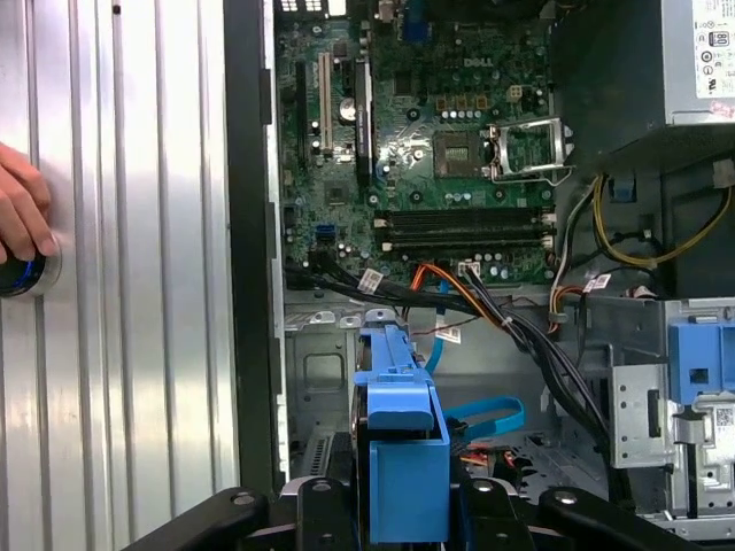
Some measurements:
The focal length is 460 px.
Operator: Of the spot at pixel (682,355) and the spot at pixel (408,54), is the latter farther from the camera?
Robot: yes
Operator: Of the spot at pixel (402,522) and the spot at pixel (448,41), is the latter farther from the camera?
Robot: yes
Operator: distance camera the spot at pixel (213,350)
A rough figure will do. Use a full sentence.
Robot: The spot at pixel (213,350) is at a depth of 43 cm.
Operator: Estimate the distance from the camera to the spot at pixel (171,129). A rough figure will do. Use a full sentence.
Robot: In this image, the depth of the spot at pixel (171,129) is roughly 43 cm.
